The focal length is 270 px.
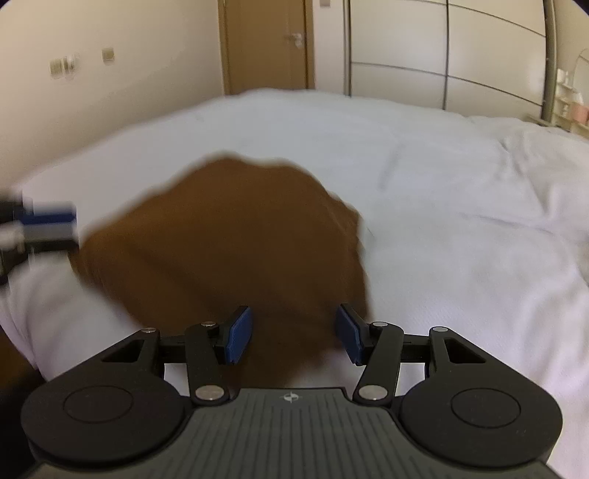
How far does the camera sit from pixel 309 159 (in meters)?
0.505

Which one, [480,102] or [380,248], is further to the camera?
[480,102]

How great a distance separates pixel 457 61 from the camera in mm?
1424

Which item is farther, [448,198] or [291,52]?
[291,52]

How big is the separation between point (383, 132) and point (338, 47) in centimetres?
166.0

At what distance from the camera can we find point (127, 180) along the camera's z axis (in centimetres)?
45.2

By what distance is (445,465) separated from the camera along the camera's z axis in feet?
0.125

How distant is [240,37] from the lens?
184.9 cm

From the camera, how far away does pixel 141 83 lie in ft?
5.124

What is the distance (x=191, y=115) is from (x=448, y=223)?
883 millimetres

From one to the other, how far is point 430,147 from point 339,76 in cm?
173.5

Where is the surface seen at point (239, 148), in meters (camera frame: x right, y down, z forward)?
(-0.122, -0.227, 0.562)

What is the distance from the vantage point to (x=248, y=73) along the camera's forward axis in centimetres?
204.5

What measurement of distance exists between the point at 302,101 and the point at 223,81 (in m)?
1.802

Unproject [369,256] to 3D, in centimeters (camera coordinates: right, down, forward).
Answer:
(7.2, 0.4, 26.0)

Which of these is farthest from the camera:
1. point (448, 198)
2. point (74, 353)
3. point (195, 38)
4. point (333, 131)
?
point (195, 38)

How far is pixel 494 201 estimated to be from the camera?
1.250 ft

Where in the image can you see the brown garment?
(228, 235)
